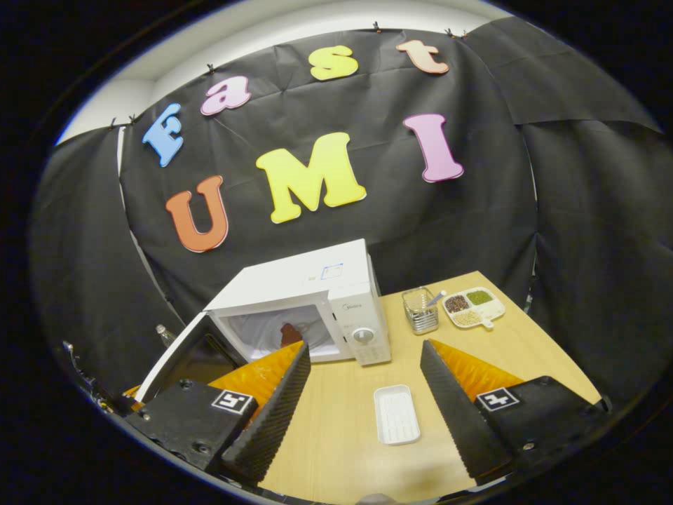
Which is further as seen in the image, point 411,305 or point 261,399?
point 411,305

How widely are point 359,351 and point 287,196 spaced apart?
2.127 feet

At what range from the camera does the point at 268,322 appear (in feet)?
2.224

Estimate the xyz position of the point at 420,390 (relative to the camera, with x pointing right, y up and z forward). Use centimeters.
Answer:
(16.6, -32.7, 36.0)

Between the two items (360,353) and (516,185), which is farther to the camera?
(516,185)

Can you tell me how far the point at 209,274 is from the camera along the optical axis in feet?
2.998

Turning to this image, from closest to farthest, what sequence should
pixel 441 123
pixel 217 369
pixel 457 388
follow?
pixel 457 388
pixel 217 369
pixel 441 123

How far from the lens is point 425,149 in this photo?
0.689 m

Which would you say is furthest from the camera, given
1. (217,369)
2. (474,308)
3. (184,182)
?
(184,182)

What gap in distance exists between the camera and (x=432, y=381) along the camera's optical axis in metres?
0.102

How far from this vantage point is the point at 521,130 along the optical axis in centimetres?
56.2

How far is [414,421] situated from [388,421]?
0.051 meters

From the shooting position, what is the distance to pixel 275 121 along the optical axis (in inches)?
28.22

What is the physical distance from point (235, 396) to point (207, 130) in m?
1.050

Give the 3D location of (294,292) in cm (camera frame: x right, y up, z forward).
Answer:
(-8.8, -9.3, 45.5)

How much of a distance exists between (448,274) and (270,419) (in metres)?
0.908

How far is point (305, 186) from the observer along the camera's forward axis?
797 mm

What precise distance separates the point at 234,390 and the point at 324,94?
3.196 feet

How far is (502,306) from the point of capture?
1.555 ft

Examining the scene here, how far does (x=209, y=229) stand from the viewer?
0.845 metres

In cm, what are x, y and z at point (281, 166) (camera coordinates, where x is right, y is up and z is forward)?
(-21.4, 36.7, 77.6)

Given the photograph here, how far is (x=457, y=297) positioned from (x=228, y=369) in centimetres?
68.6
